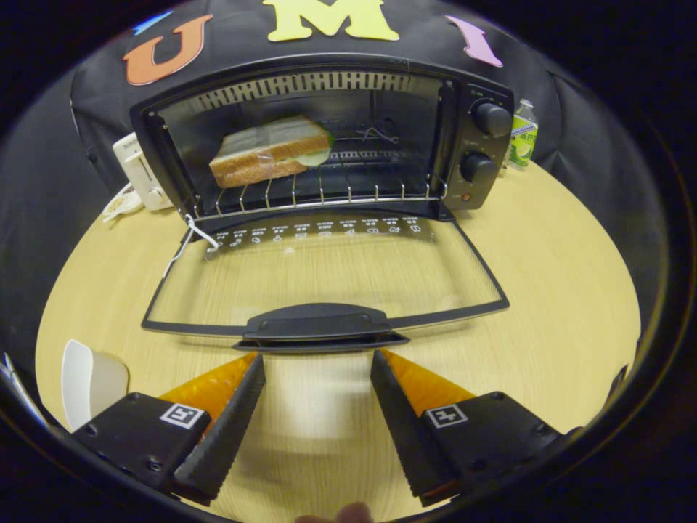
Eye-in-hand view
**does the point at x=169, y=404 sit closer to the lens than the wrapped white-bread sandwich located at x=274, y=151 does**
yes

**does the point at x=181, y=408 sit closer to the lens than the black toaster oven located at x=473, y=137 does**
yes

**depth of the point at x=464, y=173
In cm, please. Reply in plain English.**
The point at x=464, y=173 sits 18.7 centimeters from the camera.

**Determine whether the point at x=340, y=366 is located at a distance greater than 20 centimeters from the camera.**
no

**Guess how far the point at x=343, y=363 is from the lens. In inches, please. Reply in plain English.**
The distance between the lens and the point at x=343, y=363 is 5.9 inches.

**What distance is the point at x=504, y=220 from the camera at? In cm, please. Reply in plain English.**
From the lens, the point at x=504, y=220 is about 25.1 centimeters away.

